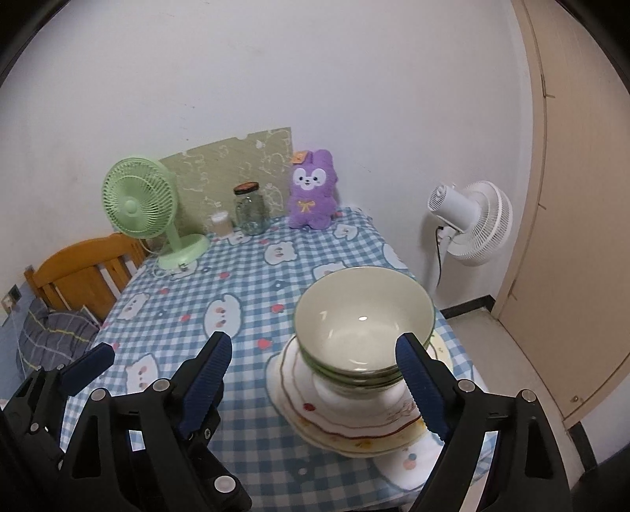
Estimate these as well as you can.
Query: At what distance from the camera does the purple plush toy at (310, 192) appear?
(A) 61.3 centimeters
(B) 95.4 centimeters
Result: (A) 61.3 centimeters
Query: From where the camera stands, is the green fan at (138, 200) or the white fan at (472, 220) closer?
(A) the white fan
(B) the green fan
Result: (B) the green fan
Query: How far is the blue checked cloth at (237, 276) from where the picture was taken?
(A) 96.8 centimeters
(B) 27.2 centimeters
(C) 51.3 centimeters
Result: (C) 51.3 centimeters
